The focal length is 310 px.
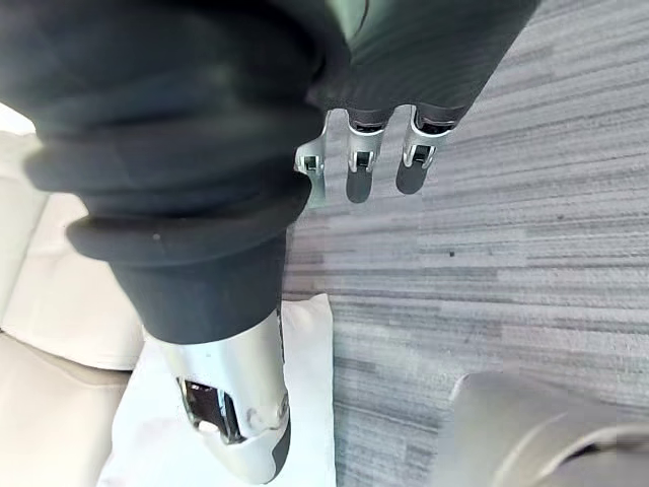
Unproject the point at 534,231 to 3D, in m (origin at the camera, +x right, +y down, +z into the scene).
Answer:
(0.404, -0.044, 0.565)

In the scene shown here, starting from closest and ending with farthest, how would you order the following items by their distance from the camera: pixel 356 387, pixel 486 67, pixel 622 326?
pixel 486 67, pixel 622 326, pixel 356 387

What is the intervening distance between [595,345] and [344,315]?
1.448ft

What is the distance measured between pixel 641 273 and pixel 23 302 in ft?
4.14

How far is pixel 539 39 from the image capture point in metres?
0.67

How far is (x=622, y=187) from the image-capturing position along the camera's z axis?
51.7cm

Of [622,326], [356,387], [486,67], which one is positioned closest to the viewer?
[486,67]

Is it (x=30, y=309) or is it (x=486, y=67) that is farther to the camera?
(x=30, y=309)

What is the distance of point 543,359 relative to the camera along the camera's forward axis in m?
0.50

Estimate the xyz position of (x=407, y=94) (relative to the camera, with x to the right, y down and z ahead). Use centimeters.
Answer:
(2.2, -3.9, 7.5)

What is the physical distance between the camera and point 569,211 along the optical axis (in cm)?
54.7

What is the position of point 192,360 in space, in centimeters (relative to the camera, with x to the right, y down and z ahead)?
(-2.6, 2.2, 6.4)

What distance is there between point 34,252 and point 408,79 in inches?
42.60

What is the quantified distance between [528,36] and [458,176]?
0.37 m

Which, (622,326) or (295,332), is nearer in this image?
(622,326)

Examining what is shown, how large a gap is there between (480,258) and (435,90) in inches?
23.86

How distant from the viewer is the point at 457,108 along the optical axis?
0.09 metres

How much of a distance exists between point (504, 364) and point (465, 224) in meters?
0.28

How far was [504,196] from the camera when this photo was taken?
61.3 centimetres

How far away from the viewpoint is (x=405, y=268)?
67.6cm

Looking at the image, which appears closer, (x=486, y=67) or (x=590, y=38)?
(x=486, y=67)

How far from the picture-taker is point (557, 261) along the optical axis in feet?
1.75

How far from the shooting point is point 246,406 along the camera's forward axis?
70mm
